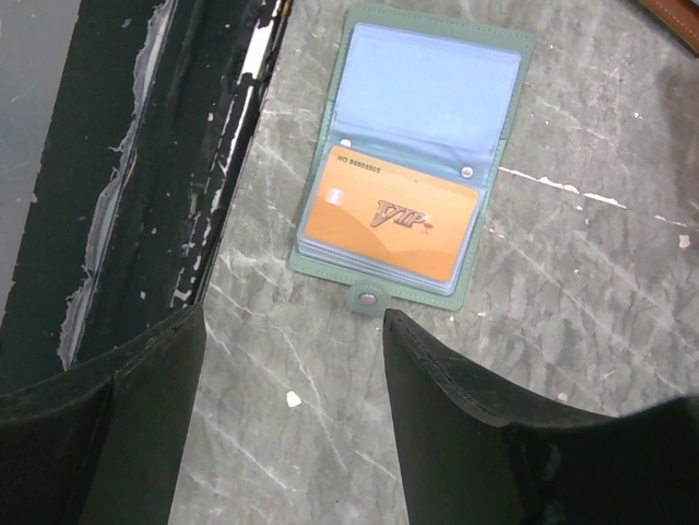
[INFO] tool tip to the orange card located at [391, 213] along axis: 11 cm
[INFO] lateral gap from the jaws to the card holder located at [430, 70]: right by 7 cm
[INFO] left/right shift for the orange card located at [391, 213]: right by 5 cm
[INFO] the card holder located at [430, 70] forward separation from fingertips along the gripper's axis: 17 cm
